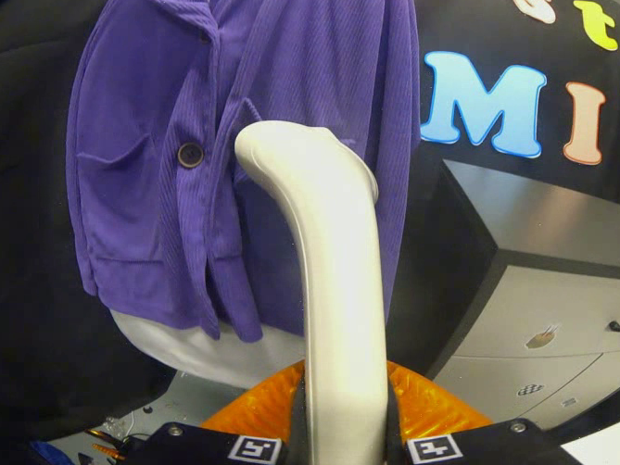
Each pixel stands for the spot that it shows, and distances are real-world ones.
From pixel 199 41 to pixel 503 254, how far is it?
0.313 m

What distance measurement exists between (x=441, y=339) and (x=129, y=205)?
0.360 m

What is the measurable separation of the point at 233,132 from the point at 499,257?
9.28 inches

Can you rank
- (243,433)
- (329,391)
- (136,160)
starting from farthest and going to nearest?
(136,160)
(329,391)
(243,433)

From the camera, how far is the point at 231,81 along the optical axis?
0.198 meters

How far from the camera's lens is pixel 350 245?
0.119m

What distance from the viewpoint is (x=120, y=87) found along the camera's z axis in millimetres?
216

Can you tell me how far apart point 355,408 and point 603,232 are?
38.1cm

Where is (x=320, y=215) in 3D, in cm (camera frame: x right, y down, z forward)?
(0.4, -0.8, 12.3)

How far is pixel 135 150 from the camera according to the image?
23.6 cm

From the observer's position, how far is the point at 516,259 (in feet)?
0.677

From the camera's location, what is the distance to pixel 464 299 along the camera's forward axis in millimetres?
254

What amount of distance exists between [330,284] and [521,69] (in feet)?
2.914

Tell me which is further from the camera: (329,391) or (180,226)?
(180,226)

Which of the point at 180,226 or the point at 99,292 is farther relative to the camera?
the point at 99,292

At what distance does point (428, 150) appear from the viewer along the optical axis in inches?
28.01

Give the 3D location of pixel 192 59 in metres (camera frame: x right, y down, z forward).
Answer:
(-0.098, -0.155, 0.190)

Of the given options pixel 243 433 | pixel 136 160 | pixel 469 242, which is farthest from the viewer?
pixel 469 242

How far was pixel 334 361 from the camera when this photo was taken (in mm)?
105

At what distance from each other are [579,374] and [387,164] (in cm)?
46.0

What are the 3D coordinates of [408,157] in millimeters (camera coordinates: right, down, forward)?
(85, -77, 249)

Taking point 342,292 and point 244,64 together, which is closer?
point 342,292

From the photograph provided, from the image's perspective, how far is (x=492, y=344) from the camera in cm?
26.0
